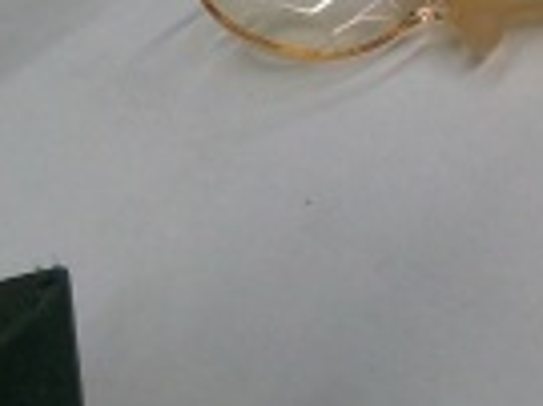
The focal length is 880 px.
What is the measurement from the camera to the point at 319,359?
0.134 meters

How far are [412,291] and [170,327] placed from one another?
0.039m

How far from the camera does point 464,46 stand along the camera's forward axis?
17.7cm

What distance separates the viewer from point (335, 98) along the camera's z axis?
16.9 cm

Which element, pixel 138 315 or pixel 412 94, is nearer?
pixel 138 315

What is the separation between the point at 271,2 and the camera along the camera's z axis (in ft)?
0.613

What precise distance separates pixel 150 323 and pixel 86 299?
0.47 inches

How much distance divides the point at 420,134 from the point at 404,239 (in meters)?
0.025

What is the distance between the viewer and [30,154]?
16.5 cm

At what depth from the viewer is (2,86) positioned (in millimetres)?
176

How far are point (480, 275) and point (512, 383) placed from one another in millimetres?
20

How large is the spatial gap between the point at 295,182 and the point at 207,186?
0.051ft

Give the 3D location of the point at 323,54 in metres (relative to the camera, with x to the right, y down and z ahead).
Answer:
(0.011, -0.029, 0.171)

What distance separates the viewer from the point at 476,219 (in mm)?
149

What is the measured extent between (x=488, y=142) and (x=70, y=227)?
76 millimetres

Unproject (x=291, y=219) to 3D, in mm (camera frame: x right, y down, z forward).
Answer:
(4, 3, 152)

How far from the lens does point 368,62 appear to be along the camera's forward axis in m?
0.175

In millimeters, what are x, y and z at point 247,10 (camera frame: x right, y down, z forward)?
(-4, -39, 181)

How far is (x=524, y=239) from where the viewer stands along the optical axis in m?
0.146
